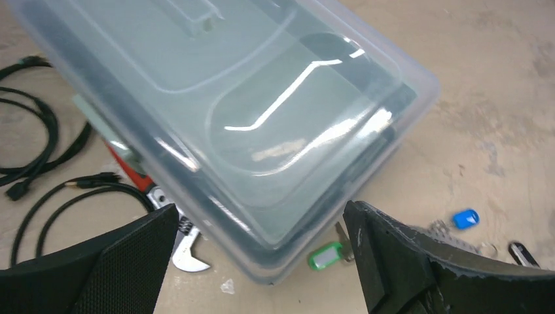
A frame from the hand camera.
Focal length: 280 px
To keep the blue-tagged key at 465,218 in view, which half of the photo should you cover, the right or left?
left
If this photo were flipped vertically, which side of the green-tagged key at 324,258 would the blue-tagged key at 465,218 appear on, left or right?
right
